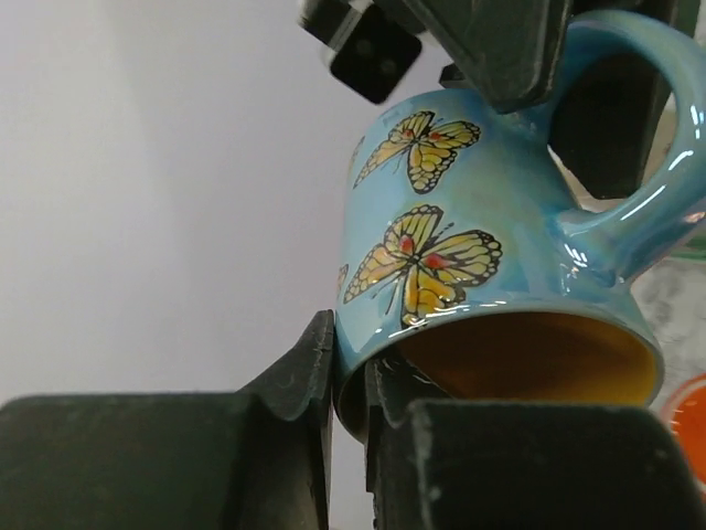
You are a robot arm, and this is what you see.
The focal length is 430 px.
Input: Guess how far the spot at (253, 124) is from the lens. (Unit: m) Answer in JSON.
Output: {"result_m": 0.545}
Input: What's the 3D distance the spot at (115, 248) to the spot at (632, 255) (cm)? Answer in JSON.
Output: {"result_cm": 54.0}
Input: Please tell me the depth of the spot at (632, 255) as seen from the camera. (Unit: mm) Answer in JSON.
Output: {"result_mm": 92}
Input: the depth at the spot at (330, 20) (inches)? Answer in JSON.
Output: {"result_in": 8.4}
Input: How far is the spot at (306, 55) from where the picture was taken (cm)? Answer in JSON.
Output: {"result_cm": 55.8}
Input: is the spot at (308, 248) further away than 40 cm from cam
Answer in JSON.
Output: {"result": true}
